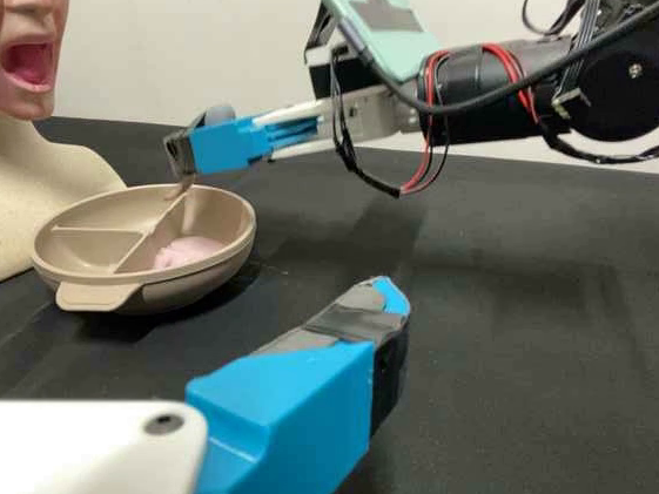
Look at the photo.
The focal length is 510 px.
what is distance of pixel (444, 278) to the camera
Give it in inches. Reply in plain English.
The depth of pixel (444, 278) is 15.9 in.
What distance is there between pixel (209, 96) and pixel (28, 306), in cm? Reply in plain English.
The estimated distance from pixel (28, 306) to pixel (209, 96) is 47.2 cm.
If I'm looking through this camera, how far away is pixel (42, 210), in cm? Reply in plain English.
The camera is separated from pixel (42, 210) by 47.4 cm.
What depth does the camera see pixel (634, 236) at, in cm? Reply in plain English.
Pixel (634, 236) is at a depth of 46.5 cm.
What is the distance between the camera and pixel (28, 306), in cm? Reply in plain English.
The estimated depth of pixel (28, 306) from the camera is 37.7 cm.
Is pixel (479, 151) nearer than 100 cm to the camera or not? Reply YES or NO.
YES
